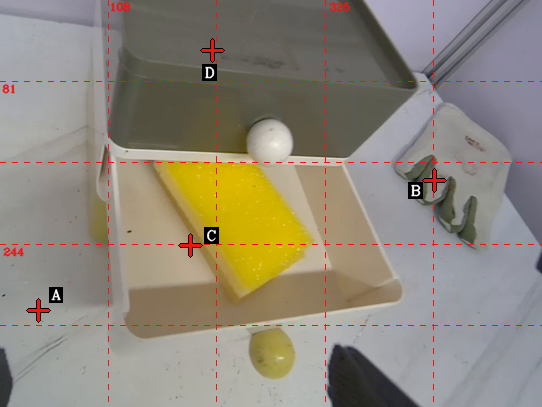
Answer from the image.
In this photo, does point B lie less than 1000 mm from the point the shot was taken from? Yes
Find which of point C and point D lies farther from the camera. Point C
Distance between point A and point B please 542 mm
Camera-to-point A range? 283 mm
